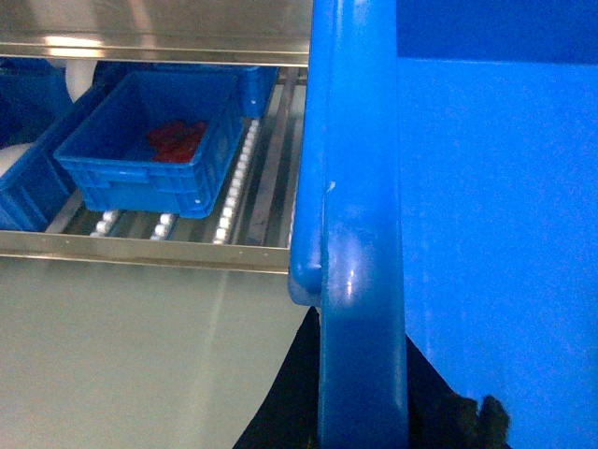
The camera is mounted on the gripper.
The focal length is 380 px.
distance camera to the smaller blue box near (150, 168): 81.9 centimeters
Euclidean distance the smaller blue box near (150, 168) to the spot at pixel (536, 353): 79.3 centimeters
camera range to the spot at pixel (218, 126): 93.6 centimeters
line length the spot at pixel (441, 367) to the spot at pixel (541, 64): 23.0 centimeters
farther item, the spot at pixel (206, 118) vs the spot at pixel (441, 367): the spot at pixel (206, 118)
